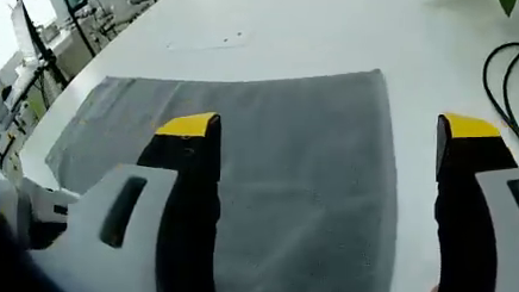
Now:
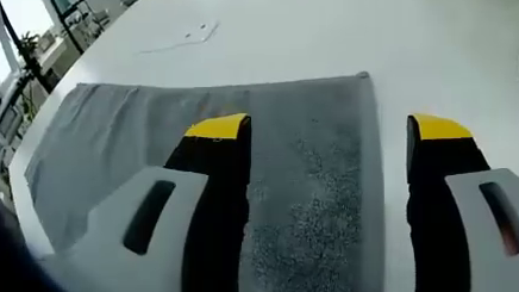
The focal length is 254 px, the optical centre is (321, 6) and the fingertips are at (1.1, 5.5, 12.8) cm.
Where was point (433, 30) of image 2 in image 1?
[426, 45]
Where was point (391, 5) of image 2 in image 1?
[395, 25]
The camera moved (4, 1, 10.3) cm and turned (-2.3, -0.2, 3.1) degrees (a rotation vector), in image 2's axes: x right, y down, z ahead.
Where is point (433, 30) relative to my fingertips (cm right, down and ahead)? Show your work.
Same point in image 1: (426, 45)
Lens distortion: small
Without the rotation = (426, 45) rotated by (2.3, 0.2, -3.1) degrees = (428, 29)
Disparity in x = 428 - 433 = -5 px, too small to triangulate
Depth by eye ≈ 23.3 cm
Right of the camera ≈ 11.1 cm
Down from the camera ≈ 2.4 cm
Offset = (right, down, depth) - fingertips = (11.1, 2.4, 23.3) - (1.1, 5.5, 12.8) = (10.0, -3.1, 10.5) cm
Between the fingers? no
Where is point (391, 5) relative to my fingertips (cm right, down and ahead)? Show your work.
Same point in image 1: (395, 25)
Lens distortion: small
Without the rotation = (395, 25) rotated by (2.3, 0.2, -3.1) degrees = (396, 11)
Disparity in y = 11 - 5 = 6 px, too small to triangulate
Depth by eye ≈ 29.4 cm
Right of the camera ≈ 8.3 cm
Down from the camera ≈ -0.1 cm
Offset = (right, down, depth) - fingertips = (8.3, -0.1, 29.4) - (1.1, 5.5, 12.8) = (7.2, -5.6, 16.6) cm
Between the fingers? no
